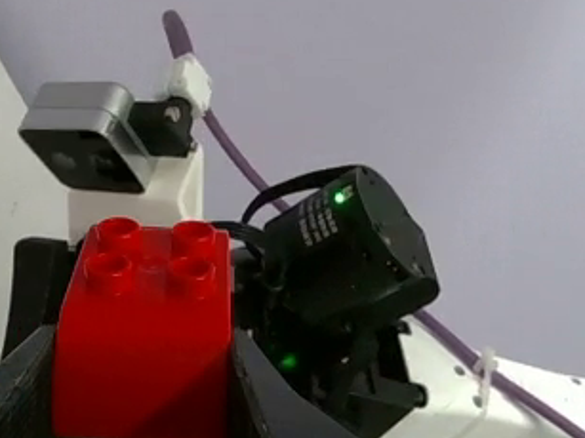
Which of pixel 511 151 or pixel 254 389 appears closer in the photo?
pixel 254 389

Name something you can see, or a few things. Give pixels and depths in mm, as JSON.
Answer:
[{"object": "brick", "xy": [140, 326], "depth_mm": 127}]

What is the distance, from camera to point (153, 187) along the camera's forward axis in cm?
27.9

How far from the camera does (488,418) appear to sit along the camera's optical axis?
424 millimetres

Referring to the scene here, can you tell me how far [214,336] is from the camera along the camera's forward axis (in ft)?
0.423

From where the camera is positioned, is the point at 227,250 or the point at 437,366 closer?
the point at 227,250

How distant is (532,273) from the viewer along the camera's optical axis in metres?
0.811

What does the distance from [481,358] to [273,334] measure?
0.149 m

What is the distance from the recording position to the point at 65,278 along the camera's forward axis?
274 mm

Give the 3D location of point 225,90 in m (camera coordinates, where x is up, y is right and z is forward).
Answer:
(0.137, -0.073, 0.802)

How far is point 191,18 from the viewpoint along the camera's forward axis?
0.782 meters

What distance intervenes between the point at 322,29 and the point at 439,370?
446 mm

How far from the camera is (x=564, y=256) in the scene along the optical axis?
801 mm

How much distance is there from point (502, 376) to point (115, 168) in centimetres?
27.1

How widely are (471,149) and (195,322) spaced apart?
687 mm

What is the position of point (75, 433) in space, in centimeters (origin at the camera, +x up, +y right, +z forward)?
(-3.7, -3.8, 12.4)

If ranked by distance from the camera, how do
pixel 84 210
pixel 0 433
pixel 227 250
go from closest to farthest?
pixel 0 433 → pixel 227 250 → pixel 84 210

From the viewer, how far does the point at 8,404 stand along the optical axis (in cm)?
9.5
